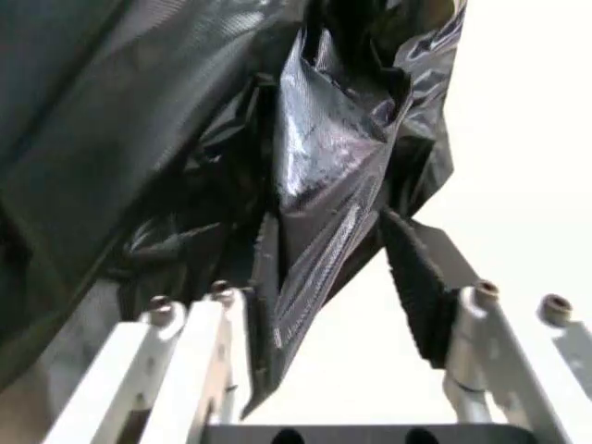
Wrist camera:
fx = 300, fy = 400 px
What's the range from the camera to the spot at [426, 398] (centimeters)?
29
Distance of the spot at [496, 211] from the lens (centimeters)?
31
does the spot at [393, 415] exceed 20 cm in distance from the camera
yes
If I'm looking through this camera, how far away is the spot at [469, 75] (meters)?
0.31
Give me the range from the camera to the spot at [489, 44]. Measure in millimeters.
311
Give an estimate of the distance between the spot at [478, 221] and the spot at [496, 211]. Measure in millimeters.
22
